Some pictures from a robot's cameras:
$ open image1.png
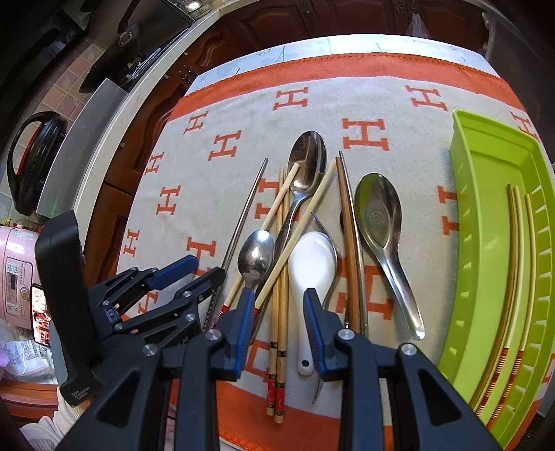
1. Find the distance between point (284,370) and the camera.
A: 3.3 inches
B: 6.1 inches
B
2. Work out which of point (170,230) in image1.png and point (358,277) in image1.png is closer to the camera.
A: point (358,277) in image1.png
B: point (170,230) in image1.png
A
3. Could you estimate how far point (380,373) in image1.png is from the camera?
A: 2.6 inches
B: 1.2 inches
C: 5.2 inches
A
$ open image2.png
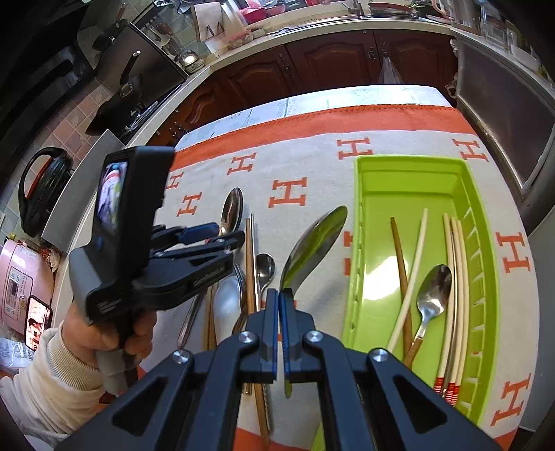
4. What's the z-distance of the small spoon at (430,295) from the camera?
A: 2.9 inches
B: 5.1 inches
B
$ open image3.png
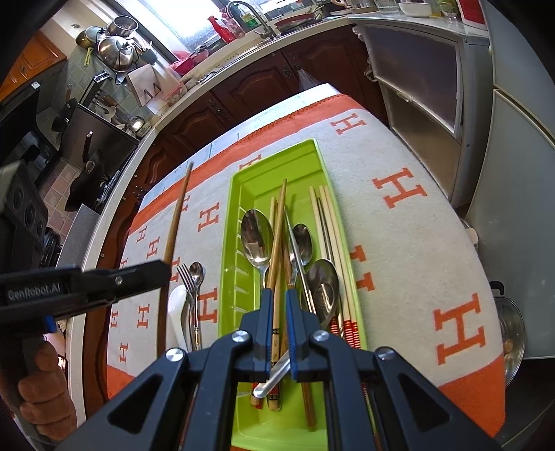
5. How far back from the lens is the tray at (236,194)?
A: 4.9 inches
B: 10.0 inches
B
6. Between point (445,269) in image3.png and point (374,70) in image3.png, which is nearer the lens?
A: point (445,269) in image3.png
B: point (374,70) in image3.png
A
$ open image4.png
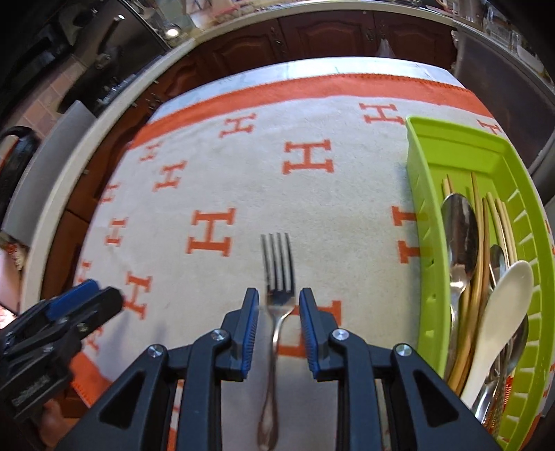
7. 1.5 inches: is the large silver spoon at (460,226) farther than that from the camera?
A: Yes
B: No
A
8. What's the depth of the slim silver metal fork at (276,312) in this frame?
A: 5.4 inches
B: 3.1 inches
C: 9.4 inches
A
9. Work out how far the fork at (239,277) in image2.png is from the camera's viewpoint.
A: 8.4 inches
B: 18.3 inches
A
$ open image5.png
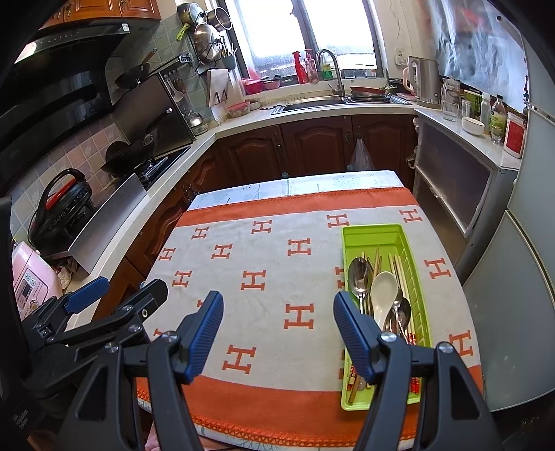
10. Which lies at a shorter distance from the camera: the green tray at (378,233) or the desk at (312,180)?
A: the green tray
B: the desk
A
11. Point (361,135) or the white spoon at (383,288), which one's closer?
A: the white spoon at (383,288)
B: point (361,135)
A
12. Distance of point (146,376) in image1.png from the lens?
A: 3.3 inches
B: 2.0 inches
B
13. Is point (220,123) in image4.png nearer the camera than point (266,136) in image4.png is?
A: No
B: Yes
A
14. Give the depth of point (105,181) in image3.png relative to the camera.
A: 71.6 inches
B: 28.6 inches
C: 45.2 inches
B
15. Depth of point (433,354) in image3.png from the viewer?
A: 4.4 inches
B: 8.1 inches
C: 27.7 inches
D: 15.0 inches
A
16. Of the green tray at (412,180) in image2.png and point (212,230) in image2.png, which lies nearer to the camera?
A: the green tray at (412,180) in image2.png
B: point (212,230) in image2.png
A
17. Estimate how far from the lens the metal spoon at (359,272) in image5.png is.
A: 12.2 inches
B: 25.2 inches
A
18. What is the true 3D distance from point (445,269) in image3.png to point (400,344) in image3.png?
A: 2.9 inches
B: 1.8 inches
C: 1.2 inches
A
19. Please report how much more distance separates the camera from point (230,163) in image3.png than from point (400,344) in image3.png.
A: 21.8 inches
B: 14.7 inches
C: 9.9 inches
C
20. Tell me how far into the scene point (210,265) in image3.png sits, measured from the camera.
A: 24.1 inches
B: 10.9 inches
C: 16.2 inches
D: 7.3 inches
B
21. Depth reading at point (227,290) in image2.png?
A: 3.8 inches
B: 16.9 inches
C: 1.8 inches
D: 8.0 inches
D
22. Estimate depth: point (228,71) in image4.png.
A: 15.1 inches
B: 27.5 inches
B
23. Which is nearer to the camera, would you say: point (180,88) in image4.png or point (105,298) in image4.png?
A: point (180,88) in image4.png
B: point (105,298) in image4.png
B
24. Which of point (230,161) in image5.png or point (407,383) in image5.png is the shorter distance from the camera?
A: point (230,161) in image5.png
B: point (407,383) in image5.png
B
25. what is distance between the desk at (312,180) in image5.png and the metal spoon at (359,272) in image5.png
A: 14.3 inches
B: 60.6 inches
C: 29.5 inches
A
